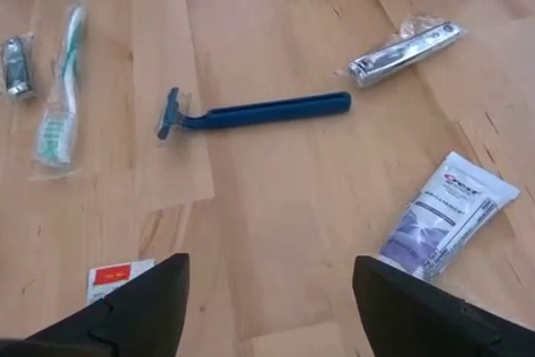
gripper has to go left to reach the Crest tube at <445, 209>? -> No.
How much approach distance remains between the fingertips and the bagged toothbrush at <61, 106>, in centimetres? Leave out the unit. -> 16.5
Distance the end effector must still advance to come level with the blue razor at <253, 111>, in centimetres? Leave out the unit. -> 13.1
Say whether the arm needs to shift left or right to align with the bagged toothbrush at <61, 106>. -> left
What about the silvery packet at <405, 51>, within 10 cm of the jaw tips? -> No.
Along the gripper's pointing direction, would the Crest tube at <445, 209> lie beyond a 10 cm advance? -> No.
